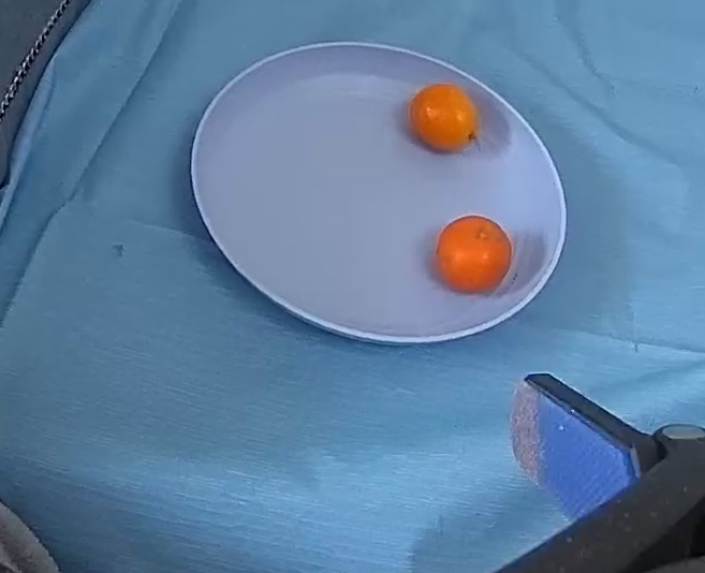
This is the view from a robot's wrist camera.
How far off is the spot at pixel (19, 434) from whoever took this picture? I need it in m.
0.311 metres
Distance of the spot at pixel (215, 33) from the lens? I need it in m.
0.459 metres
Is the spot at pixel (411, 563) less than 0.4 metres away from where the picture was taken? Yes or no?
Yes
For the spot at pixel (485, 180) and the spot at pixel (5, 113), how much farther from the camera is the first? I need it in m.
0.061 metres
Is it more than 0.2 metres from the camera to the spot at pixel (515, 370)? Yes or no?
Yes
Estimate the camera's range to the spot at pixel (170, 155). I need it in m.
0.403 metres
